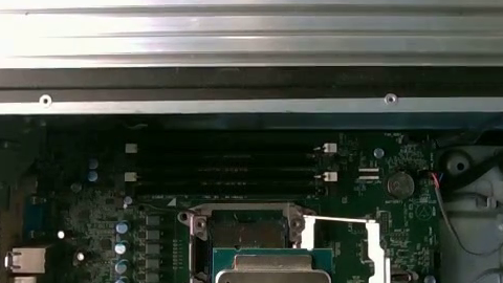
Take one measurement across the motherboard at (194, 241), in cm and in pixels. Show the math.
True span ≈ 29.9 cm
Edges: (25, 243), (438, 239)
Span in pixels = √((438 − 25)² + (243 − 239)²) = 413 px
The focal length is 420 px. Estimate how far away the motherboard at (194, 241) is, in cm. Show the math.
Distance = focal length × true span / span in pixels = 420 × 29.9 / 413 = 30.4 cm
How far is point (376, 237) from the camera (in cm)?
25.8
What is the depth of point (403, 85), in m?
0.164
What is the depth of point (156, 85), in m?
0.164
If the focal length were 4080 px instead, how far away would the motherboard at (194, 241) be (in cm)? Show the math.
Distance = focal length × true span / span in pixels = 4080 × 29.9 / 413 = 295.4 cm
